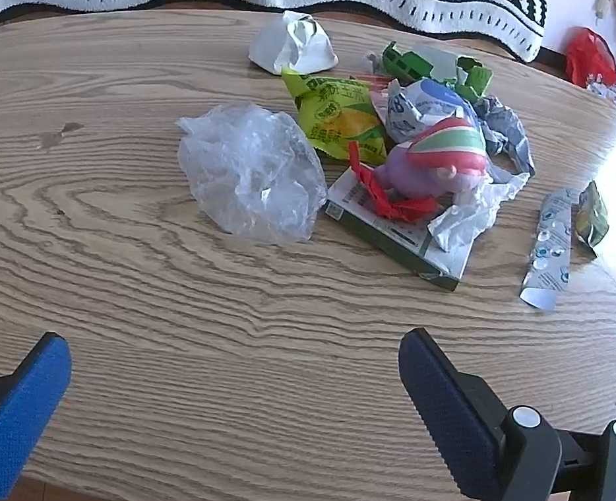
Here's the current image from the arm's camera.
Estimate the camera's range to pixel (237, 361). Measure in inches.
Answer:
7.7
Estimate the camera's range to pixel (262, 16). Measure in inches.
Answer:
18.2
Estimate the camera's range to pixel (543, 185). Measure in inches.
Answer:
13.4
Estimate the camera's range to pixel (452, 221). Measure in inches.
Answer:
9.2
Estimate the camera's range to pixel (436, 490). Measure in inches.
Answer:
6.8
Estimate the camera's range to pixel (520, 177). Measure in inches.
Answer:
11.1
